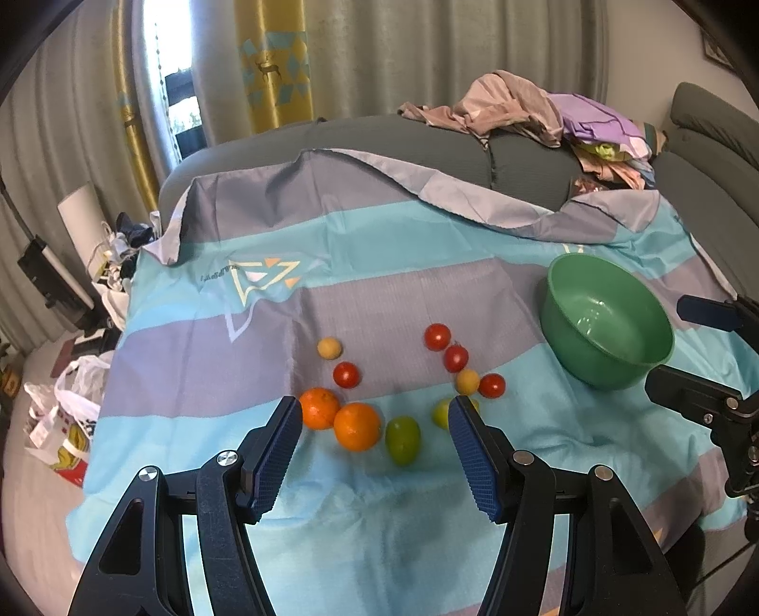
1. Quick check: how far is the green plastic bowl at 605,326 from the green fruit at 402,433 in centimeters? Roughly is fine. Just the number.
34
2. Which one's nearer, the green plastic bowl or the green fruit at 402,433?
green fruit
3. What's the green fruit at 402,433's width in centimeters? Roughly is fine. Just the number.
3
